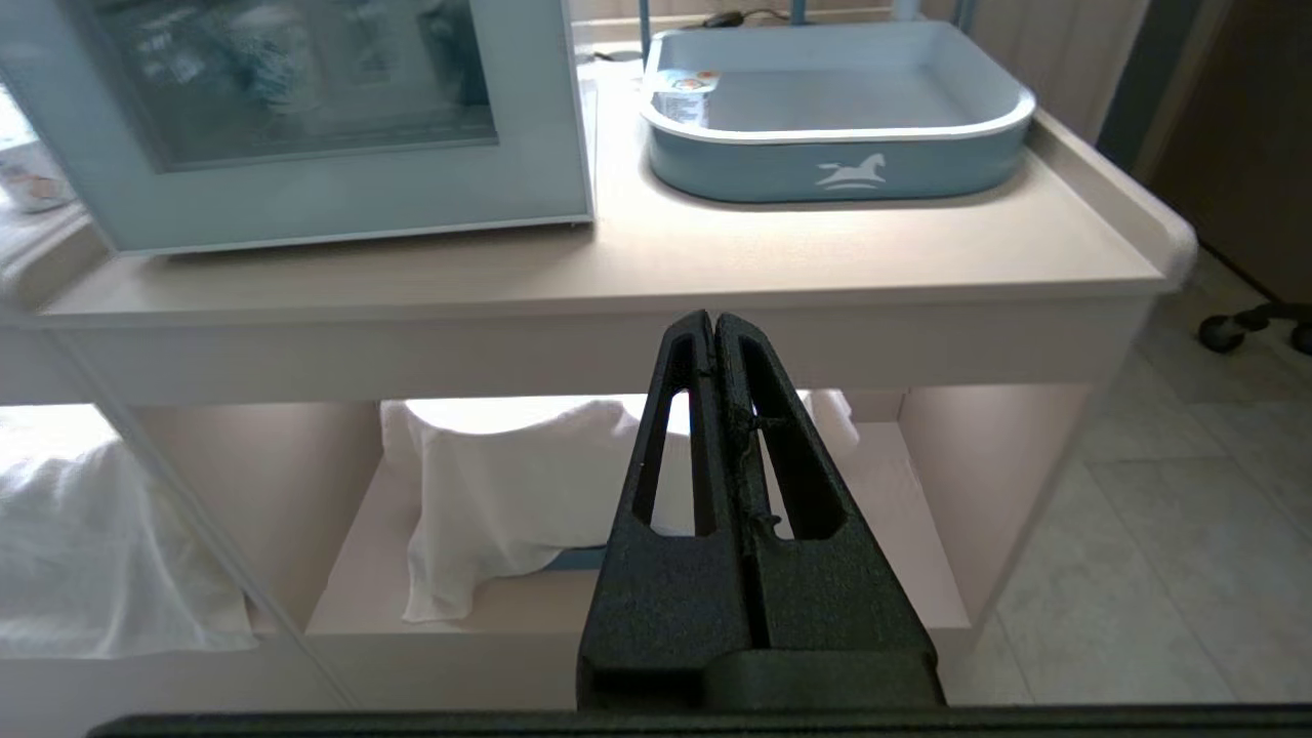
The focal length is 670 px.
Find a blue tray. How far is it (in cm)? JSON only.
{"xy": [834, 114], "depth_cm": 71.7}
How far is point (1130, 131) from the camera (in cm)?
205.1
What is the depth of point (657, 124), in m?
0.562
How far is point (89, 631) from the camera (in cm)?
83.4
